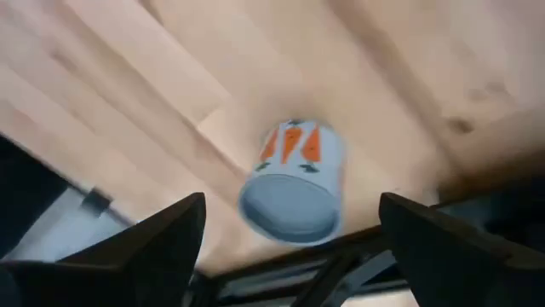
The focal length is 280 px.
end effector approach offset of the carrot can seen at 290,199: 4.9 centimetres.
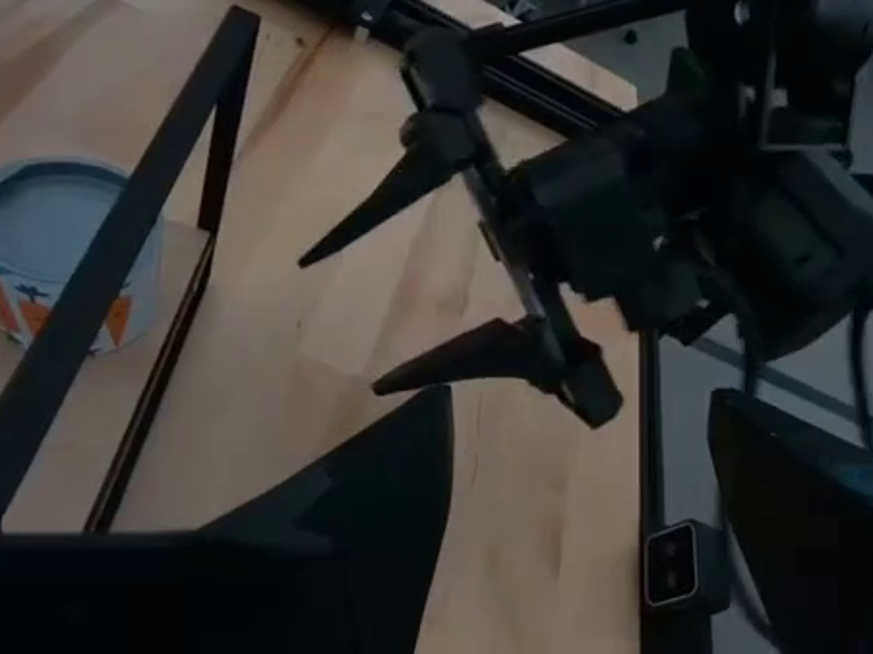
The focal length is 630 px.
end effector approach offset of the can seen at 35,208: 15.1 centimetres.
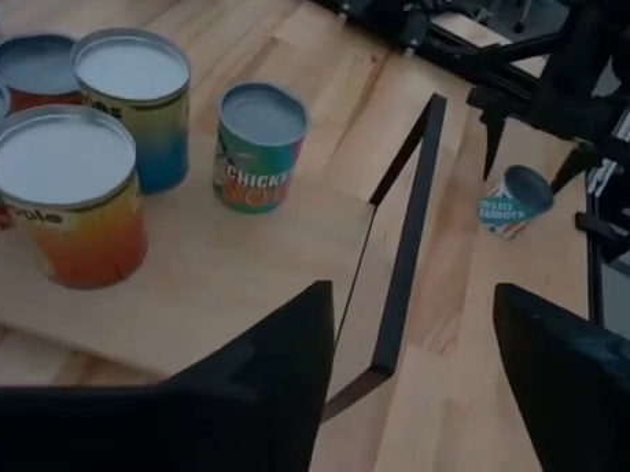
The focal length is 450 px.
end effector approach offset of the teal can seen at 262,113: 23.0 centimetres.
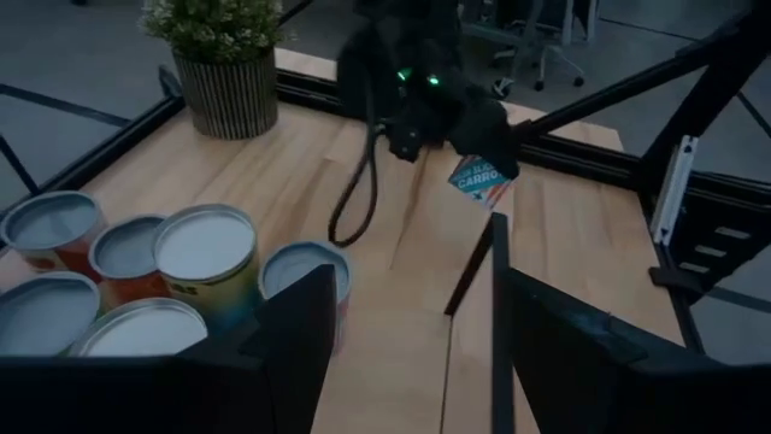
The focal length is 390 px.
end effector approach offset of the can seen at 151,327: 9.0 centimetres.
